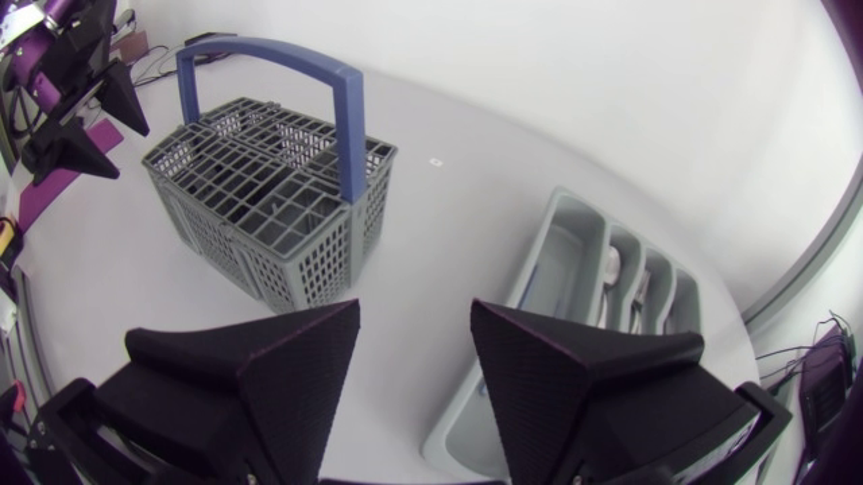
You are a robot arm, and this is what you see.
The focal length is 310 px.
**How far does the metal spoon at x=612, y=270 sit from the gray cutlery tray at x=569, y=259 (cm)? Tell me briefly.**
approx 6.4 cm

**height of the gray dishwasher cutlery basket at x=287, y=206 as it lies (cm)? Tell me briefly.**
I'd say 21.0 cm.

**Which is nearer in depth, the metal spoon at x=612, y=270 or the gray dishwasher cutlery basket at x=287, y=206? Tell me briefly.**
It looks like the gray dishwasher cutlery basket is nearer.

